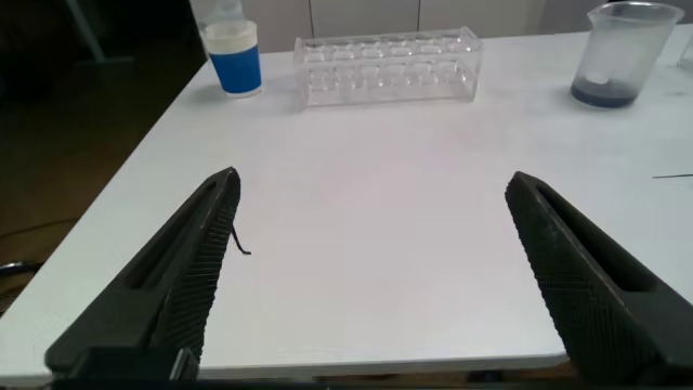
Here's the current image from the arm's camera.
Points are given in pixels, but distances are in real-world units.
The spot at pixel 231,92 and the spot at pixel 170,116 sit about 9.2cm from each other.
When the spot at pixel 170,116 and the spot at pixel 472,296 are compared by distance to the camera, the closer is the spot at pixel 472,296.
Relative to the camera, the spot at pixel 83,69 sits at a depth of 290.1cm.
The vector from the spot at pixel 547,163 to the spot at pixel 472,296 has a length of 19.5cm.
